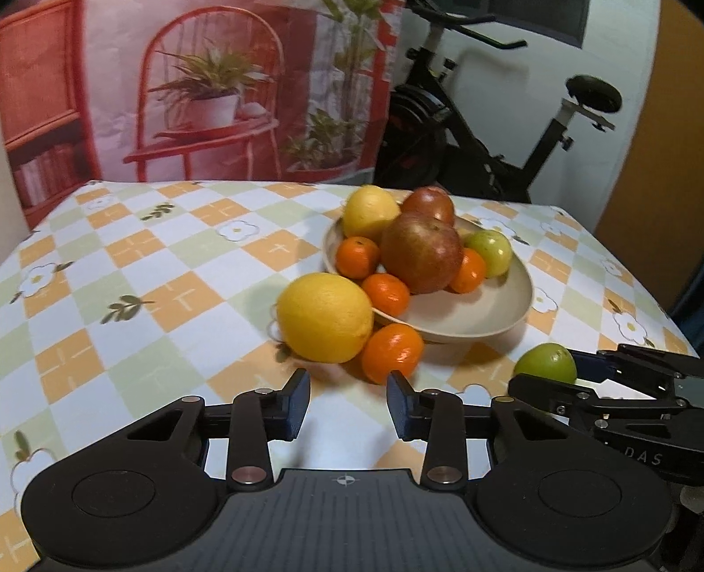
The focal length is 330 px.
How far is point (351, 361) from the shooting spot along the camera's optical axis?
0.223 metres

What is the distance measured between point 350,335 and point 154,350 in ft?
0.464

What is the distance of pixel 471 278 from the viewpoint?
0.273 metres

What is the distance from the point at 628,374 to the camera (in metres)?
0.160

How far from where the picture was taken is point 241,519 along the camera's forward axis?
0.151 ft

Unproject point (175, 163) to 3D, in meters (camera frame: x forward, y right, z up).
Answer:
(0.716, -0.442, 0.315)

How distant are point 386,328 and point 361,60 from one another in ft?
3.606

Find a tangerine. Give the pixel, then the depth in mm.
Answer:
[392, 353], 195 mm

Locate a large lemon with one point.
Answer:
(325, 316)

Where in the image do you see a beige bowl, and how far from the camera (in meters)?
(496, 310), 0.276 meters

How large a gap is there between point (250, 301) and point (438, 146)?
118.1cm

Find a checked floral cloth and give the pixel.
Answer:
(131, 265)

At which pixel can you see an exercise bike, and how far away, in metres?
[461, 126], 1.109 metres

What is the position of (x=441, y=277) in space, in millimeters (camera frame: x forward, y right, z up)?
(242, 66, 7)

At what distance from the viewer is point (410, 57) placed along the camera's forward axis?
42.93 inches

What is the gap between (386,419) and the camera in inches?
7.56

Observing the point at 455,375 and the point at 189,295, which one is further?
the point at 189,295

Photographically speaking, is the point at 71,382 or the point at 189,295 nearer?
the point at 71,382

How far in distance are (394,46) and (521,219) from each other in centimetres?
97.0

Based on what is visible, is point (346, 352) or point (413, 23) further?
point (413, 23)

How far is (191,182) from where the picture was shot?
1.407ft

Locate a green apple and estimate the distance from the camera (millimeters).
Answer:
[547, 363], 171 millimeters

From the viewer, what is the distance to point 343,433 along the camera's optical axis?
181 mm
